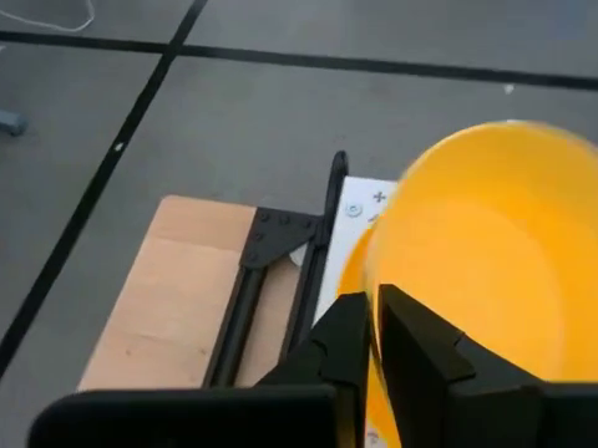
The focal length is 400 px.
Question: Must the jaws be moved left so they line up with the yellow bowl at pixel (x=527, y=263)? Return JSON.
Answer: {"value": false}

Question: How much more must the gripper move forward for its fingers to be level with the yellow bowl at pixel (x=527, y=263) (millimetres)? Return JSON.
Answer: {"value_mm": 44}

